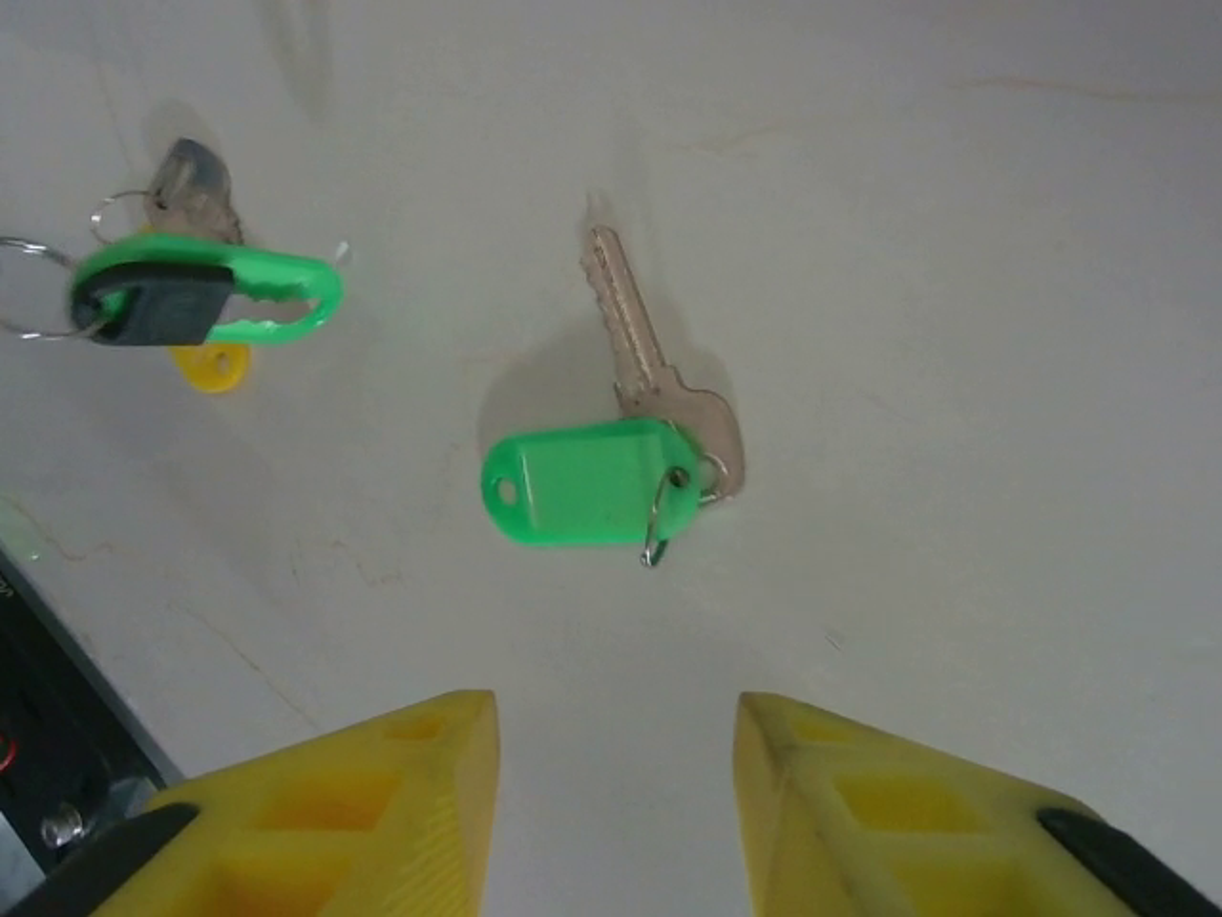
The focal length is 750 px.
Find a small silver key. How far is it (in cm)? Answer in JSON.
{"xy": [652, 390], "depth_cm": 13.4}
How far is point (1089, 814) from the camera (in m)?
0.064
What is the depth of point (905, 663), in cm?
12.2
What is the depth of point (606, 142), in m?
0.132
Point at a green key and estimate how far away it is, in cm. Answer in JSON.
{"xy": [613, 482], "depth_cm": 13.6}
